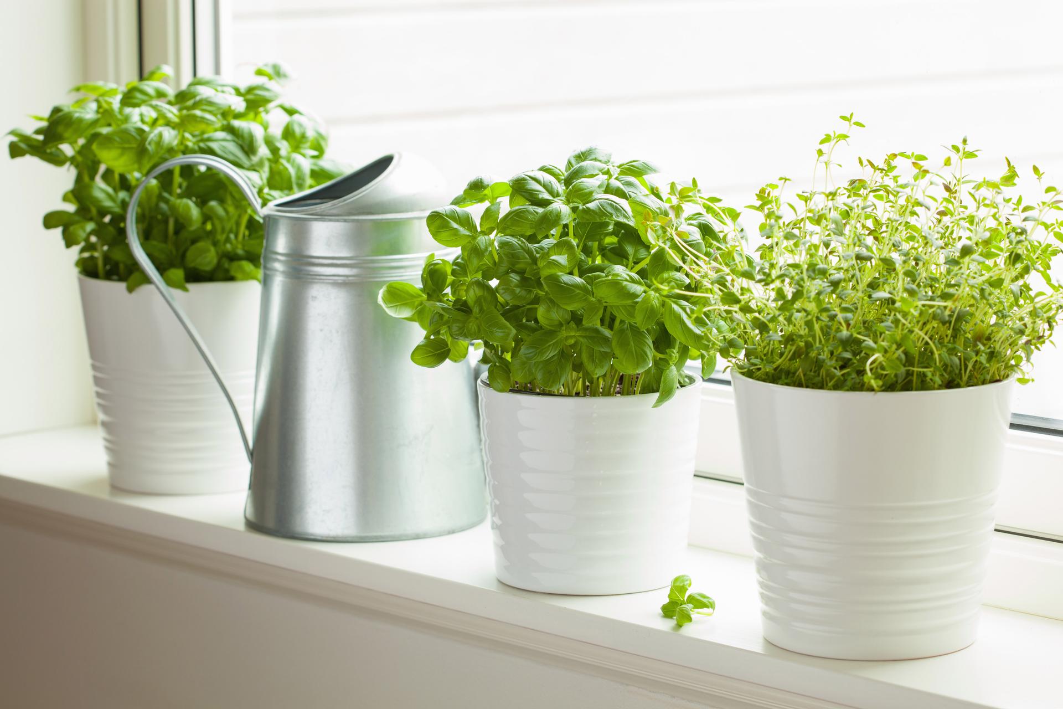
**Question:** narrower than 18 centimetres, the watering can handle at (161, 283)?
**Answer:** yes

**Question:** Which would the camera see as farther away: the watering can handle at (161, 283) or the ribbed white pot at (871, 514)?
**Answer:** watering can handle

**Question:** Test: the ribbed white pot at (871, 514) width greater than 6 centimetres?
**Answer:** yes

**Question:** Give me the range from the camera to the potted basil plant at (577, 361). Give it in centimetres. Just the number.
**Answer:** 90

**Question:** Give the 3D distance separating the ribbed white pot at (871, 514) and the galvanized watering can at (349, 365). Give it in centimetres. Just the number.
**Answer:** 33

